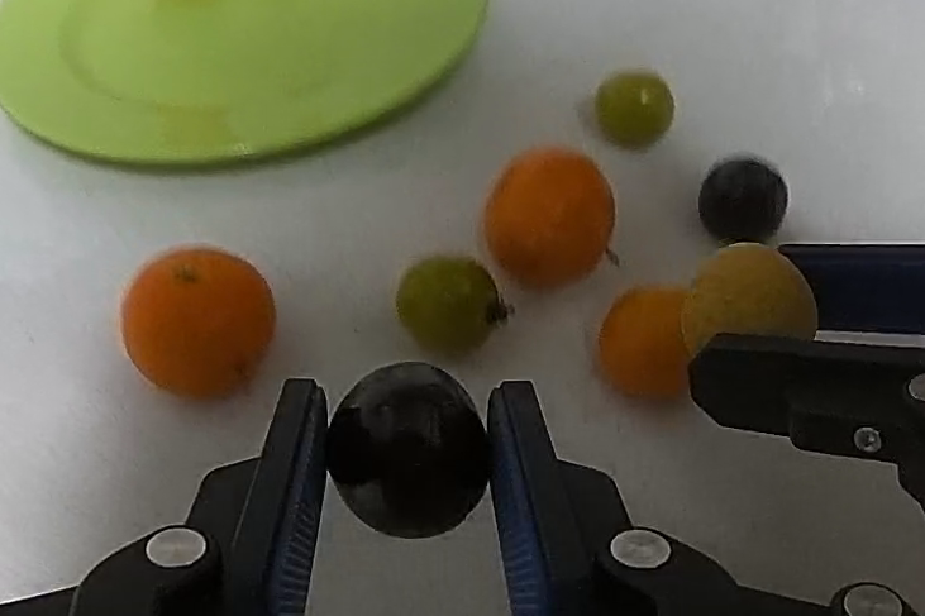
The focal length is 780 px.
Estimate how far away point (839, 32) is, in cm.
35.1
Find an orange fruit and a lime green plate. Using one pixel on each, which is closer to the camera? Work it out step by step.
Orange fruit: at (194, 309), depth ≈ 18.8 cm
Lime green plate: at (263, 57), depth ≈ 30.8 cm
Depths: 18.8 < 30.8
Closer to the camera: orange fruit
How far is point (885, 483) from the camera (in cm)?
18.3
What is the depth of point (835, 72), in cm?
32.3
